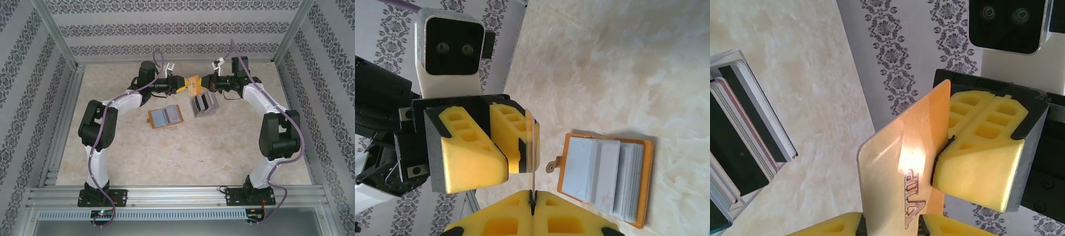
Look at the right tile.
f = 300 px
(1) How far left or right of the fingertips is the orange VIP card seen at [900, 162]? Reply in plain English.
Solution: The horizontal offset in the image from the tool tip to the orange VIP card seen at [900, 162] is 0.002 m to the right.
